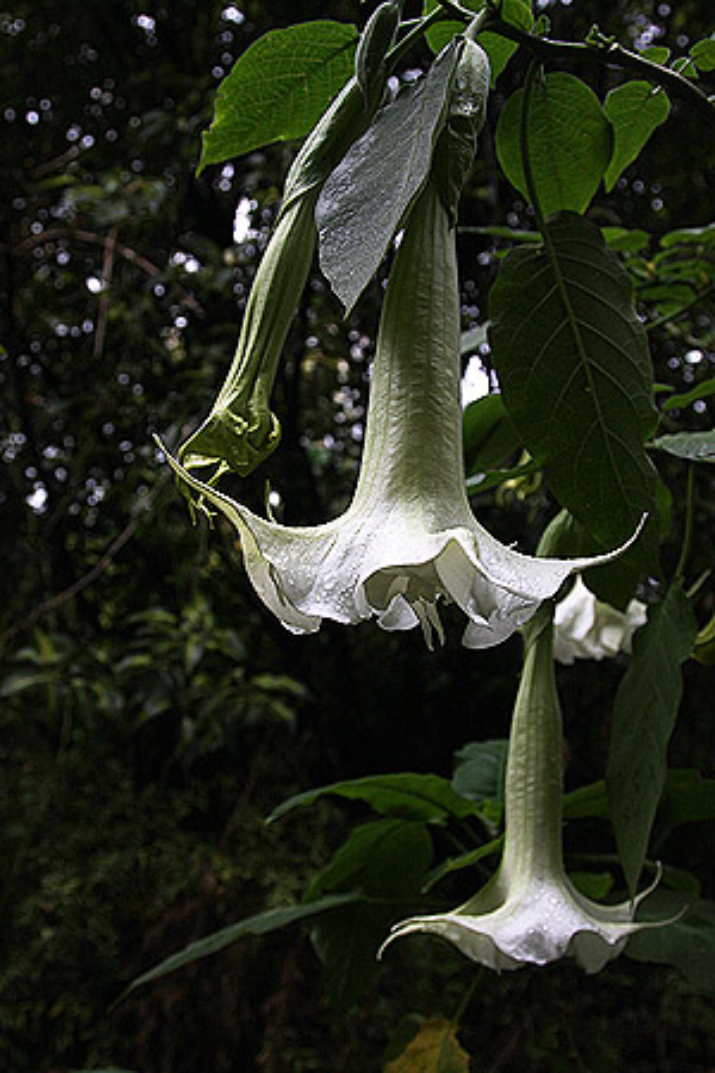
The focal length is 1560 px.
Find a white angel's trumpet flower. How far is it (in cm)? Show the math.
Location: (403, 485)
Endpoints: (384, 628), (432, 180)
Size in the image = √((432 - 384)² + (628 - 180)²) = 451 px
True size ≈ 19.1 cm
Distance from the camera = focal length · true size / size in the image = 1560 · 19.1 / 451 = 66.1 cm
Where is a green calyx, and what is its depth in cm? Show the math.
Location: (461, 125)
Endpoints: (451, 222), (475, 44)
Size in the image = √((475 - 451)² + (222 - 44)²) = 180 px
True size ≈ 8.0 cm
Distance from the camera = focal length · true size / size in the image = 1560 · 8.0 / 180 = 69.3 cm
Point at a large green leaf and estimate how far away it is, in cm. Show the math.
Location: (577, 375)
Endpoints: (549, 225), (613, 544)
Size in the image = √((613 - 549)² + (544 - 225)²) = 325 px
True size ≈ 16.7 cm
Distance from the camera = focal length · true size / size in the image = 1560 · 16.7 / 325 = 80.2 cm
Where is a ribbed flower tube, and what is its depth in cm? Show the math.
Location: (532, 857)
Endpoints: (532, 964), (549, 625)
Size in the image = √((549 - 532)² + (964 - 625)²) = 339 px
True size ≈ 19.4 cm
Distance from the camera = focal length · true size / size in the image = 1560 · 19.4 / 339 = 89.3 cm
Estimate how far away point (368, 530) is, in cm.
65.5
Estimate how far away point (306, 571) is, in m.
0.646
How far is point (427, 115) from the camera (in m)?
0.659
